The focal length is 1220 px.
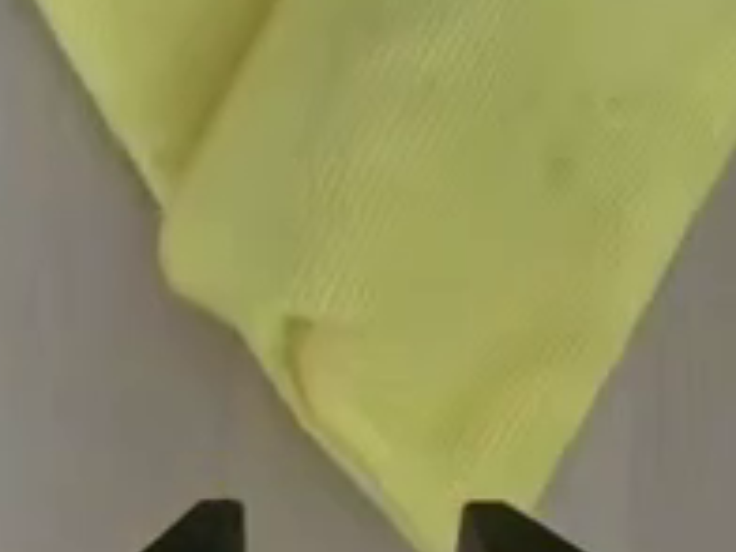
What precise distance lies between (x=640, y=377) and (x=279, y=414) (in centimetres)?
8.7

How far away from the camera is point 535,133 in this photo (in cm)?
25.6

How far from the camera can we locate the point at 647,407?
0.294m

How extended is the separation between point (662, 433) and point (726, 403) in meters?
0.018

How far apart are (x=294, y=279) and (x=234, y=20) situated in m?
0.063

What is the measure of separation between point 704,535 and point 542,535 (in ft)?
0.698

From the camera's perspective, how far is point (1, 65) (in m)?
0.265

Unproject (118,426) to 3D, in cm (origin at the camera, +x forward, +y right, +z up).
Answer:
(26.3, -5.5, -3.3)

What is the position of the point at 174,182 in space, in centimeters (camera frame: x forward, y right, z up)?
(25.9, -4.2, 2.0)

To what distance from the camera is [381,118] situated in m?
0.247

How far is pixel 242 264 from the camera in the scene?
0.802ft

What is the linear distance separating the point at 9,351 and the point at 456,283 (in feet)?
0.318

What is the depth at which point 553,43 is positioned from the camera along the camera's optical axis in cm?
25.6

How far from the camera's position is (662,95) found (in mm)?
266

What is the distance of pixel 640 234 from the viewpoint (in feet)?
0.873

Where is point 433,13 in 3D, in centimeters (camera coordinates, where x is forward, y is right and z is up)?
(25.0, 1.2, 5.2)

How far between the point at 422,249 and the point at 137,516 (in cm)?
8.5

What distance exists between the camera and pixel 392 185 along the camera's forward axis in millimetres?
247
